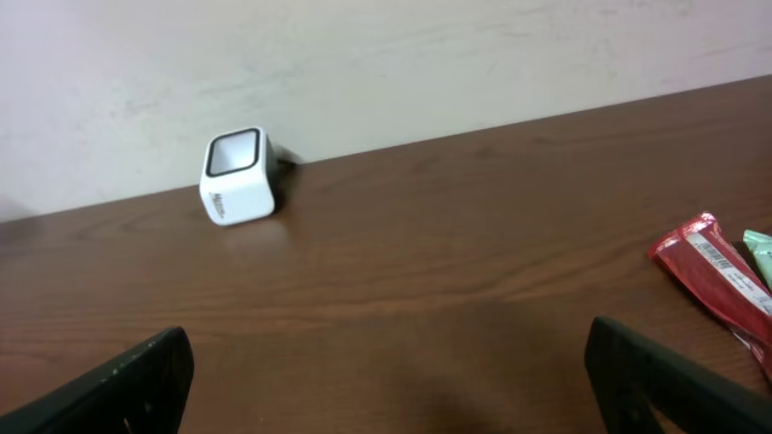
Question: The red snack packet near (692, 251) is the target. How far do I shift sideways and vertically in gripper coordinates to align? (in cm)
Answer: right 22 cm and down 6 cm

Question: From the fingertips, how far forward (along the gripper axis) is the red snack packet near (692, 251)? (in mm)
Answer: about 165 mm

